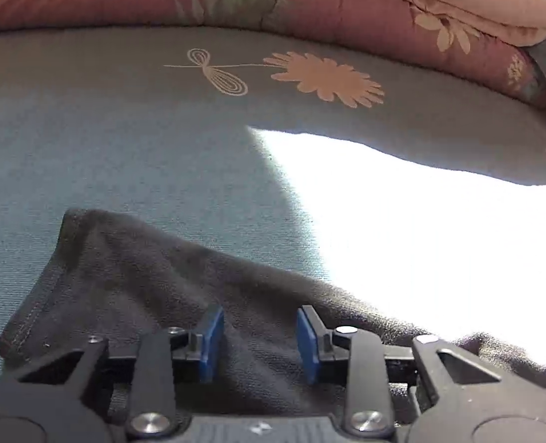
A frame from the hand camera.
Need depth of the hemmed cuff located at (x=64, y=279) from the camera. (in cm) 15.2
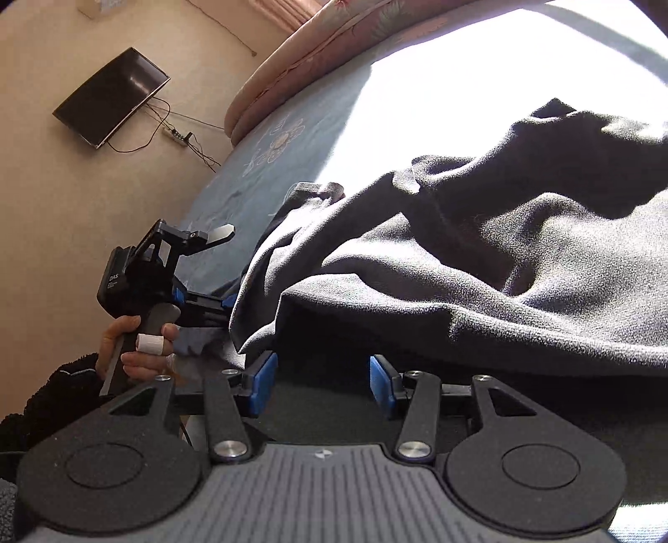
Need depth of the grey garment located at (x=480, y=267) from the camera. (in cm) 15.4
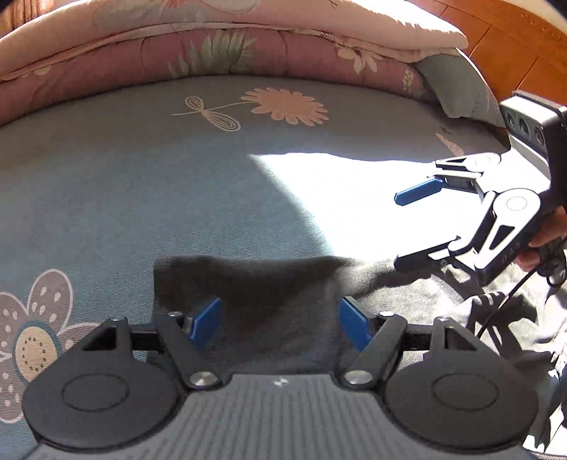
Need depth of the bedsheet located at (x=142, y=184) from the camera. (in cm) 22.7
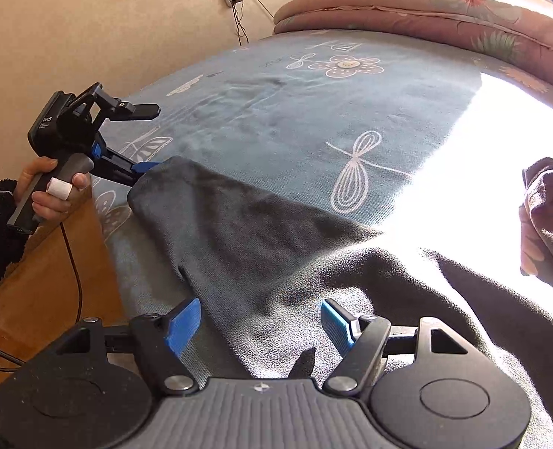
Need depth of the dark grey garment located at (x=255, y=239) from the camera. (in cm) 22.0
